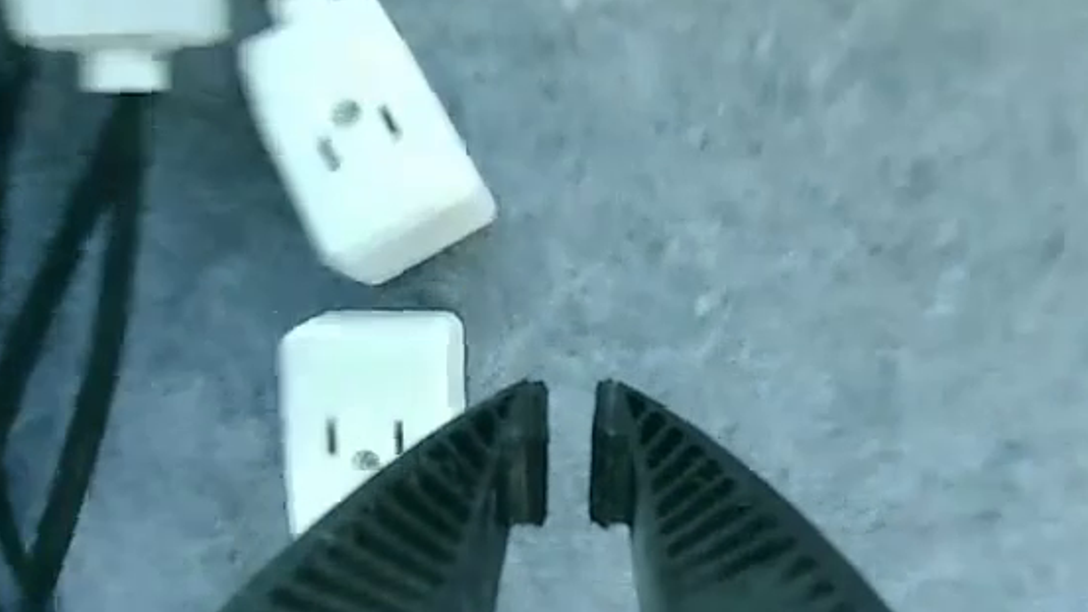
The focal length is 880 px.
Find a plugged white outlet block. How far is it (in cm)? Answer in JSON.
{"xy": [380, 176], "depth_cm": 16.6}
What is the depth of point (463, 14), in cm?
19.5
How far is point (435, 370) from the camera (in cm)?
16.7
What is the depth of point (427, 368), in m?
0.167
